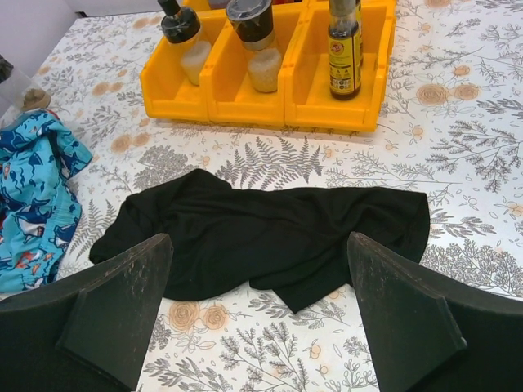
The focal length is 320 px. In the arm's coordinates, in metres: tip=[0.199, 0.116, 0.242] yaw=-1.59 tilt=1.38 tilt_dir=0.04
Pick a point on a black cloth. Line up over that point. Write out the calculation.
Black cloth: at (279, 240)
Spot straight below the gripper: (320, 317)
Error right in the picture ≈ -0.039 m
Error up in the picture ≈ 0.084 m
Picture right, in the arm's axes = (cos(yaw), sin(yaw)) = (cos(-1.59), sin(-1.59)) = (-0.019, -1.000)
Picture up, in the arm's axes = (-sin(yaw), cos(yaw)) = (1.000, -0.019)
Move = error right × picture right + error up × picture up = -0.039 × (-0.019, -1.000) + 0.084 × (1.000, -0.019) = (0.085, 0.037) m
Goal = tip + move = (0.199, 0.116) + (0.085, 0.037) = (0.284, 0.153) m
Length of the move = √(0.085² + 0.037²) = 0.093 m
Lined up already (within 0.02 m)? 0.093 ≥ 0.02, so no
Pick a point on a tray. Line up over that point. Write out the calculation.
Tray: at (225, 98)
Spot straight below the gripper: (320, 317)
Error right in the picture ≈ -0.115 m
Error up in the picture ≈ 0.324 m
Picture right, in the arm's axes = (cos(yaw), sin(yaw)) = (cos(-1.59), sin(-1.59)) = (-0.019, -1.000)
Picture up, in the arm's axes = (-sin(yaw), cos(yaw)) = (1.000, -0.019)
Move = error right × picture right + error up × picture up = -0.115 × (-0.019, -1.000) + 0.324 × (1.000, -0.019) = (0.326, 0.109) m
Goal = tip + move = (0.199, 0.116) + (0.326, 0.109) = (0.525, 0.225) m
Length of the move = √(0.326² + 0.109²) = 0.344 m
Lined up already (within 0.02 m)? 0.344 ≥ 0.02, so no
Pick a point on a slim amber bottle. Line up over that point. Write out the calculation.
Slim amber bottle: at (344, 37)
Spot straight below the gripper: (320, 317)
Error right in the picture ≈ 0.067 m
Error up in the picture ≈ 0.297 m
Picture right, in the arm's axes = (cos(yaw), sin(yaw)) = (cos(-1.59), sin(-1.59)) = (-0.019, -1.000)
Picture up, in the arm's axes = (-sin(yaw), cos(yaw)) = (1.000, -0.019)
Move = error right × picture right + error up × picture up = 0.067 × (-0.019, -1.000) + 0.297 × (1.000, -0.019) = (0.296, -0.073) m
Goal = tip + move = (0.199, 0.116) + (0.296, -0.073) = (0.495, 0.043) m
Length of the move = √(0.296² + (-0.073)²) = 0.305 m
Lined up already (within 0.02 m)? 0.305 ≥ 0.02, so no
